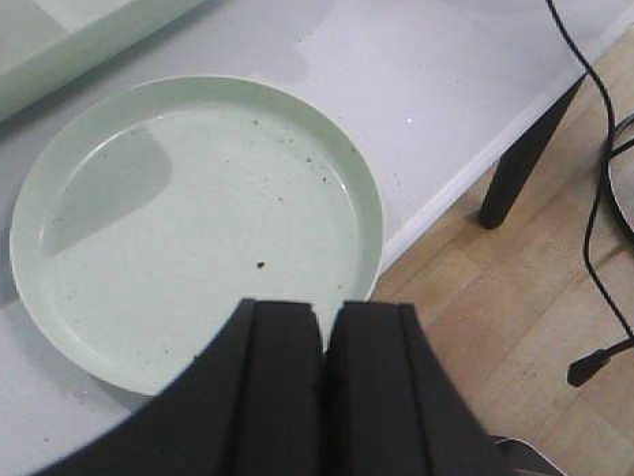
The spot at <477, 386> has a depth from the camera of 113 centimetres.
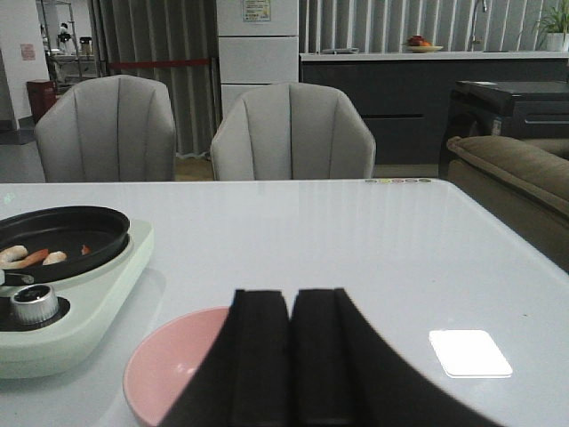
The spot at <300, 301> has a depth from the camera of 10 centimetres.
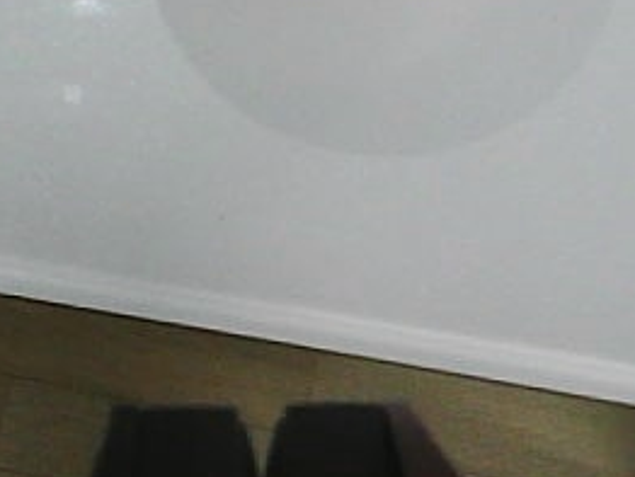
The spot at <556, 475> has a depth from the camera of 106 centimetres.
